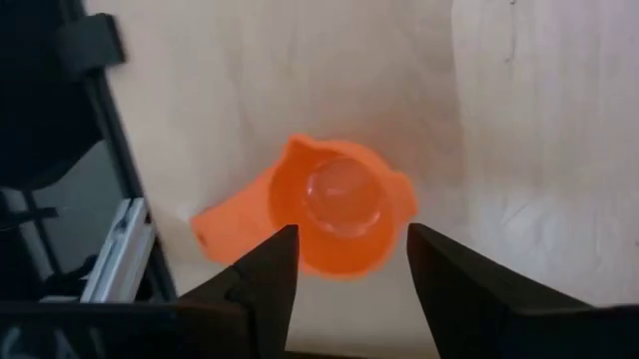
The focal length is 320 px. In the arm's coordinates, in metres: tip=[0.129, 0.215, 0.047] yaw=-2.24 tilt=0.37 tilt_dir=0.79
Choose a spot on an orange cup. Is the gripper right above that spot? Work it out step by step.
Orange cup: at (331, 190)
Spot straight below the gripper: (377, 195)
Offset right in the image ~ -0.023 m
Offset up in the image ~ 0.000 m
Image right, in the arm's axes = (cos(yaw), sin(yaw)) = (cos(-2.24), sin(-2.24)) = (-0.620, -0.784)
Image up, in the arm's axes = (-sin(yaw), cos(yaw)) = (0.784, -0.620)
Move = offset right * image right + offset up * image up = -0.023 * (-0.620, -0.784) + 0.000 * (0.784, -0.620) = (0.014, 0.018) m
Goal = tip + move = (0.129, 0.215) + (0.014, 0.018) = (0.143, 0.233) m
Length of the move = sqrt(0.014**2 + 0.018**2) = 0.023 m
Lined up (within 0.02 m)? 0.023 >= 0.02, so no
